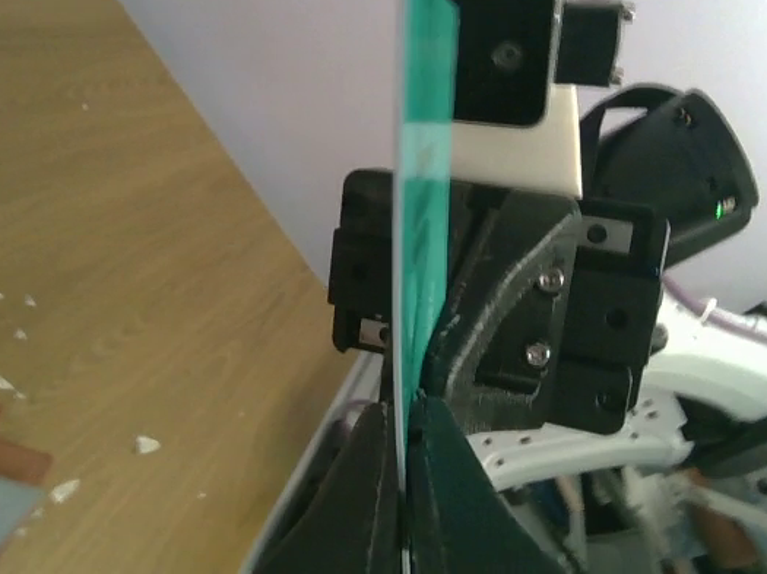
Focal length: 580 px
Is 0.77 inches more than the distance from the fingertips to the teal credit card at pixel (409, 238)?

no

